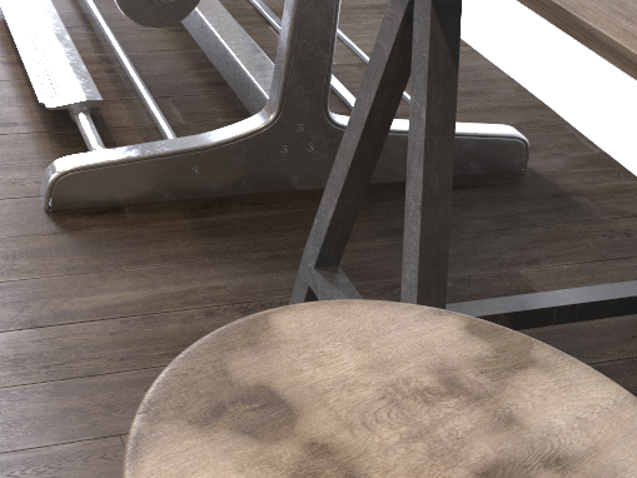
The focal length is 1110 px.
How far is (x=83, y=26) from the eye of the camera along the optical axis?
233 centimetres

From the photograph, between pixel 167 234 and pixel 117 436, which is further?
pixel 167 234

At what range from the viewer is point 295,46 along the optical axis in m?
1.71

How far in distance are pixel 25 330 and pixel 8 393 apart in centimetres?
12

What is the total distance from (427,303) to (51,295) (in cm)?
62

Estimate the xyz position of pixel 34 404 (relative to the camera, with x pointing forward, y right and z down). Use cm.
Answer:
(133, -34, 20)

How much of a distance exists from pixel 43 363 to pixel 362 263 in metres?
0.53

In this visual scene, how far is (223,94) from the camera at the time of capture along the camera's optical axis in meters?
2.14

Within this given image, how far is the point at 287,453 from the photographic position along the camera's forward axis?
0.58m

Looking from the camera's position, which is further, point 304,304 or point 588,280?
point 588,280

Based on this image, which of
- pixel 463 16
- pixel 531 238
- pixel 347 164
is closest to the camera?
pixel 347 164

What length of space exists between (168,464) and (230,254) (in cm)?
111

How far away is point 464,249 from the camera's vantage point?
5.82ft

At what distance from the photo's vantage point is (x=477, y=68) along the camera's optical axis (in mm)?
2415

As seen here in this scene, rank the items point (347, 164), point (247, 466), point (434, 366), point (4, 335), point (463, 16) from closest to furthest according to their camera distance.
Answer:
point (247, 466), point (434, 366), point (347, 164), point (4, 335), point (463, 16)

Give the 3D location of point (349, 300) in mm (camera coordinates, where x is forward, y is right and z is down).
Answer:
(703, 19, 38)

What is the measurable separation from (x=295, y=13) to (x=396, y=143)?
323 millimetres

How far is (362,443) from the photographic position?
1.95ft

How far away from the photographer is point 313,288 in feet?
4.37

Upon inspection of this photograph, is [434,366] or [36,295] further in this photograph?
[36,295]

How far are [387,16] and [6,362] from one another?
0.66 meters

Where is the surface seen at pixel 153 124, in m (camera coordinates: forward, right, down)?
(1.99, -0.30, -0.21)

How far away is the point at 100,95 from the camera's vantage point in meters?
1.88
